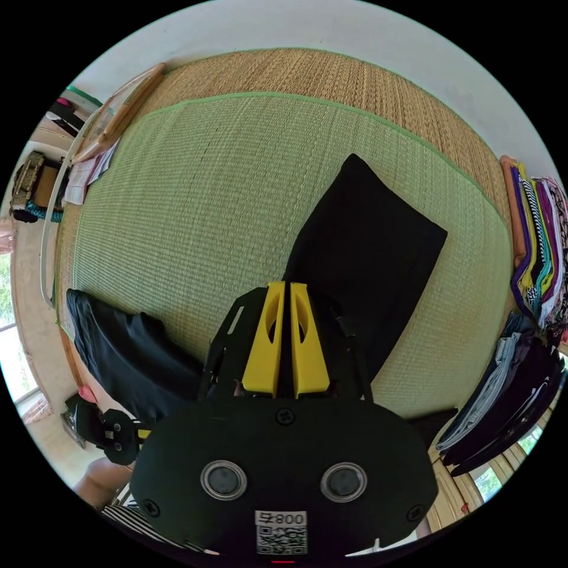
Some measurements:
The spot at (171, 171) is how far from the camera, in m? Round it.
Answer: 0.21 m
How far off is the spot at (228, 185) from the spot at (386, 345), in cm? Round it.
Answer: 34 cm
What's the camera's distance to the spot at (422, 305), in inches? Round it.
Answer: 8 in
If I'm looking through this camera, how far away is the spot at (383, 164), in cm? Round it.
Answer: 19 cm
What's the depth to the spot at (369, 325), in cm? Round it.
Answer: 22 cm
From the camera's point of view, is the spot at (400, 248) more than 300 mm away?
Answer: No
